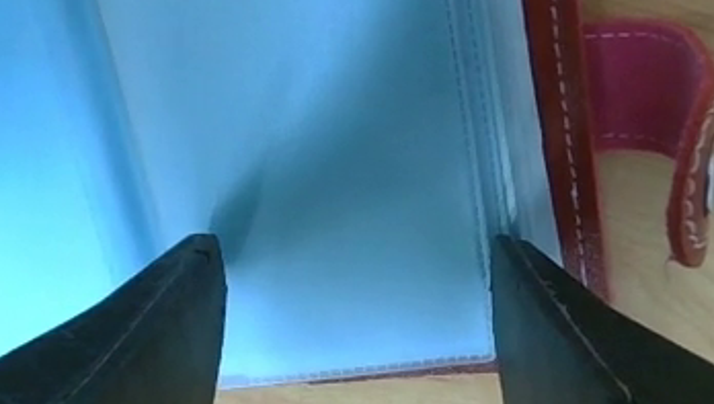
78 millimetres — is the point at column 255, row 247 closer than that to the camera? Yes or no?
No

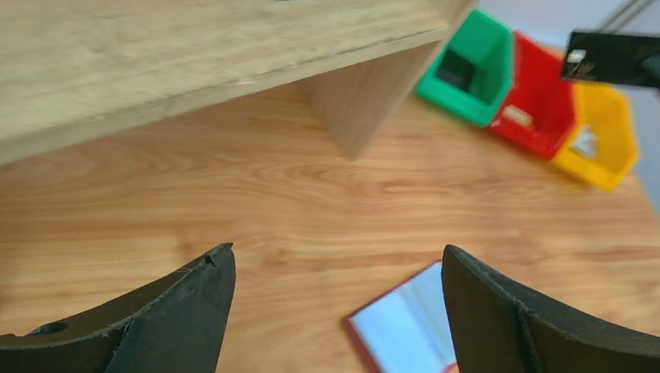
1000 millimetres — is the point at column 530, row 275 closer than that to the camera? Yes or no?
Yes

